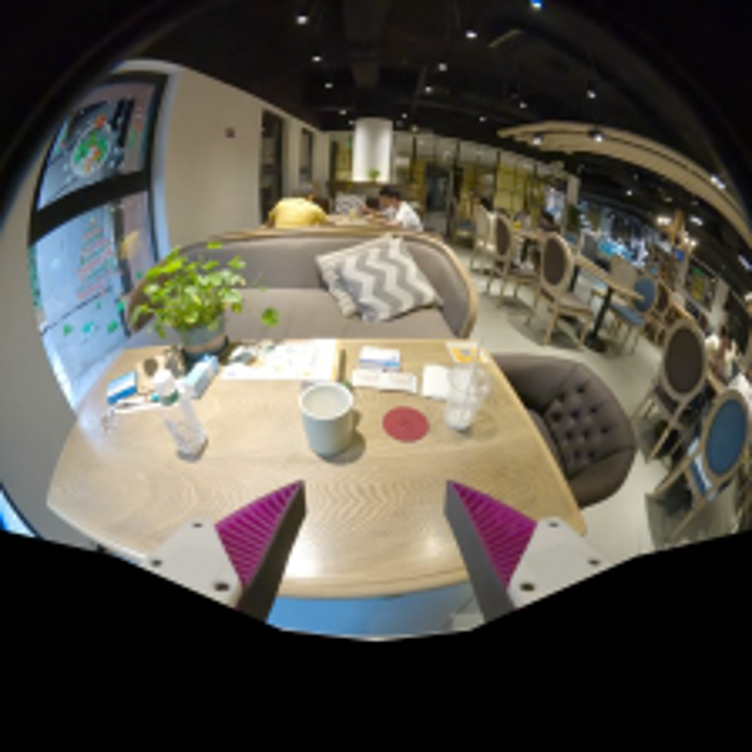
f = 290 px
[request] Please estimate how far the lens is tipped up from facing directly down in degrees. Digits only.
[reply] 52
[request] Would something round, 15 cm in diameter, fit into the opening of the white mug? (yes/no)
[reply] no
